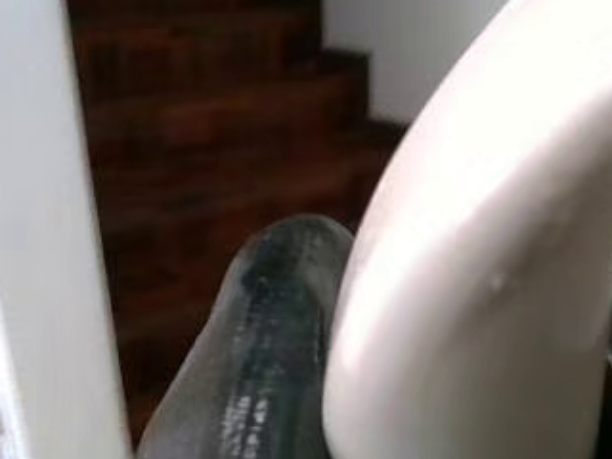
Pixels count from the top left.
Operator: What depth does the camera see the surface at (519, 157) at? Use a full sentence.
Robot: In this image, the depth of the surface at (519, 157) is roughly 6.4 cm.
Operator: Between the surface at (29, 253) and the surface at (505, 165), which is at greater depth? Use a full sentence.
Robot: Out of the surface at (29, 253) and the surface at (505, 165), the one further from the camera is the surface at (29, 253).
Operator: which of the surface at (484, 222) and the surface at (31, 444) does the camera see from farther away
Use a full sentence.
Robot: For the surface at (484, 222) versus the surface at (31, 444), the deeper object is the surface at (31, 444).
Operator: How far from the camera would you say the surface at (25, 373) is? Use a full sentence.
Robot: The image puts the surface at (25, 373) at a depth of 100.3 cm.
